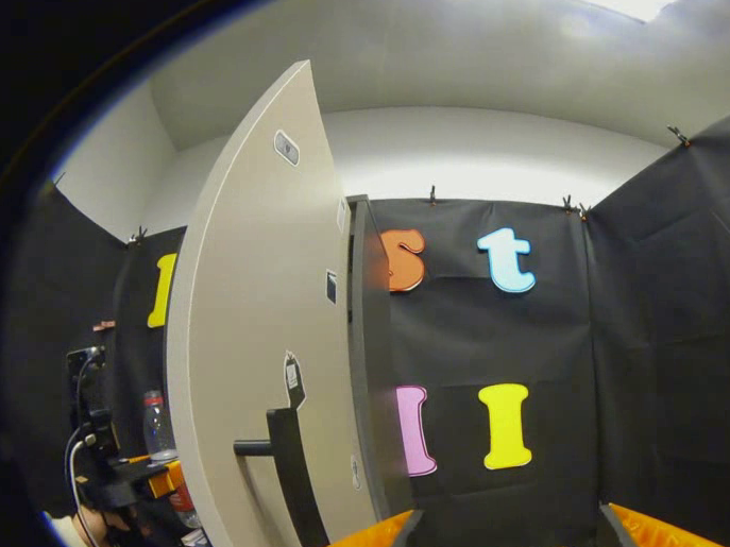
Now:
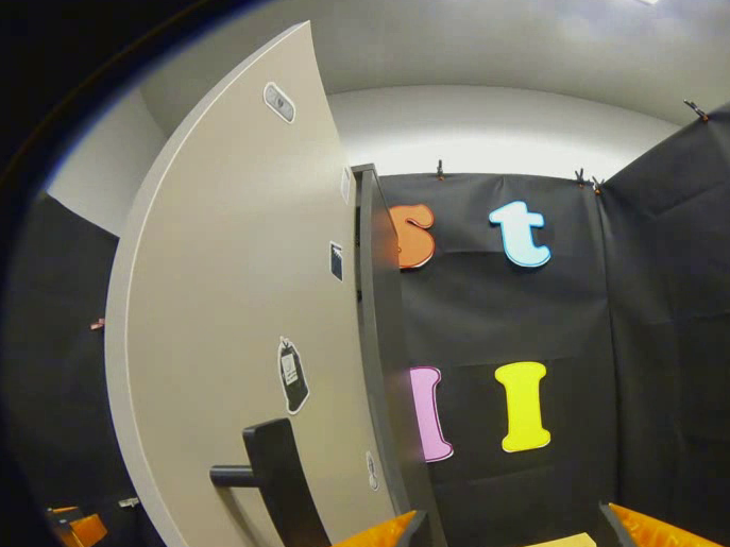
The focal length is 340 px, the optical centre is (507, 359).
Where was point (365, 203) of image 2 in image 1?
[358, 231]
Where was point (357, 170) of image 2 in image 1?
[351, 200]
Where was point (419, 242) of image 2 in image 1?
[409, 266]
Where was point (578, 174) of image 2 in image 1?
[565, 201]
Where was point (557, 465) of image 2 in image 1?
[537, 482]
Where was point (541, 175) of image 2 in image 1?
[529, 202]
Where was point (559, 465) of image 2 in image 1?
[539, 483]
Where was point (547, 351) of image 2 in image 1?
[530, 373]
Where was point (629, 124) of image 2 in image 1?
[617, 148]
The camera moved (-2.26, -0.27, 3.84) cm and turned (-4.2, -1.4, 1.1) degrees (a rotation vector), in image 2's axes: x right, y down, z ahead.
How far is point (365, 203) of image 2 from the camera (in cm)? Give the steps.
Match in image 1: (358, 231)
Lens distortion: too large to triangulate
Depth: about 35.0 cm
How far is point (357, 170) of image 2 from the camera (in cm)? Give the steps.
Match in image 1: (351, 200)
Lens distortion: too large to triangulate
Depth: about 34.7 cm
